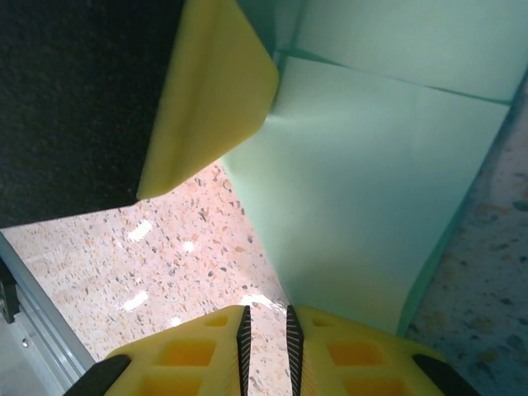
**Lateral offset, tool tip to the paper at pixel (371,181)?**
About 0.02 metres to the right, I think.

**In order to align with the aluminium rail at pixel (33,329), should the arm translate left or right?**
I'm going with left.

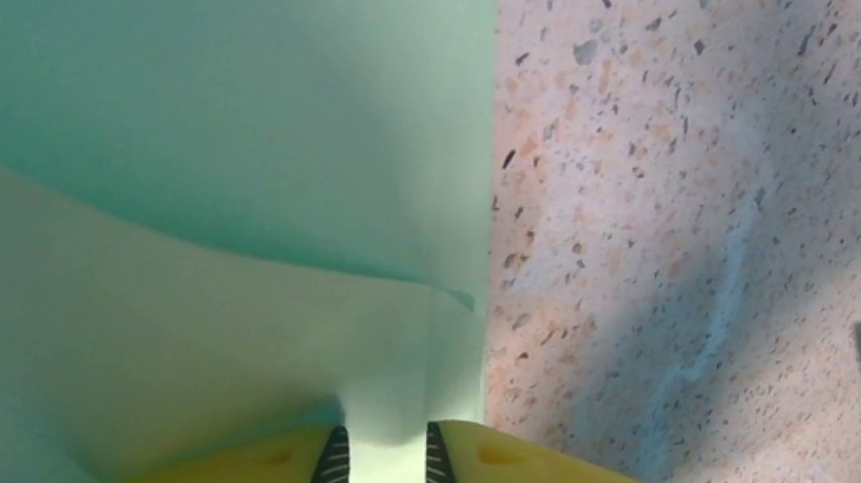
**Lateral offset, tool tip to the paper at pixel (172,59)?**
About 0.02 metres to the left, I think.

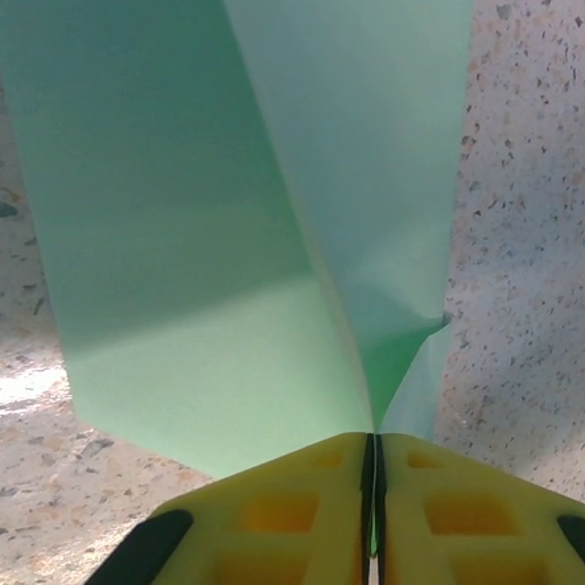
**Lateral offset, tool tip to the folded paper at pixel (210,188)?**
About 0.03 metres to the left, I think.

